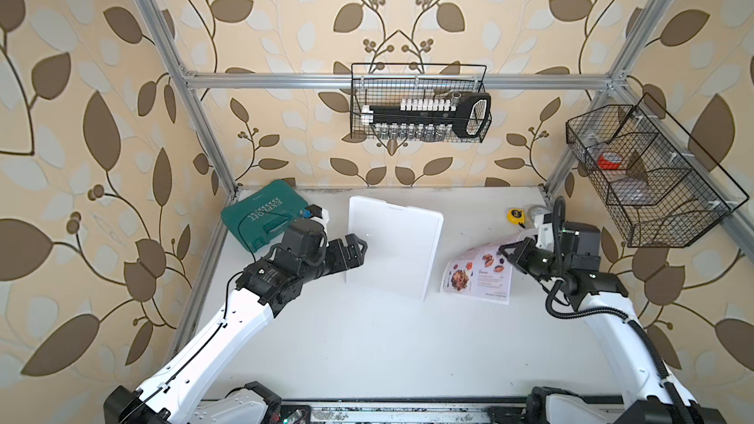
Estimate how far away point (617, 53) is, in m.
0.888
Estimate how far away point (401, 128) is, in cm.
88.9
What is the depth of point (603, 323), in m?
0.511
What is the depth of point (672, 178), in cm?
72.3
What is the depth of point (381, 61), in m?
0.908
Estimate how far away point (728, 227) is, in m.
0.615
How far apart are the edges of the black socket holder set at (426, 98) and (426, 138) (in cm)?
10.4
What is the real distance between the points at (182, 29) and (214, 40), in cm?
7.6
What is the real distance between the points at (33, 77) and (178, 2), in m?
0.407
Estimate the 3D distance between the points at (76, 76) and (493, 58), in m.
0.939
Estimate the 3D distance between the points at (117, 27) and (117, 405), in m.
0.757
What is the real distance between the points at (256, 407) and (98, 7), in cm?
85.8
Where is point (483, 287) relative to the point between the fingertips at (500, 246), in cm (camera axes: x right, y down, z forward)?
-4.0, 10.0, 0.6
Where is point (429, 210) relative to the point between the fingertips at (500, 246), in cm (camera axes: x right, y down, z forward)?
-18.4, -8.6, -4.6
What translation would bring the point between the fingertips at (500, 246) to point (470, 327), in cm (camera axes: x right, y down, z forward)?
-6.1, 21.4, 4.7
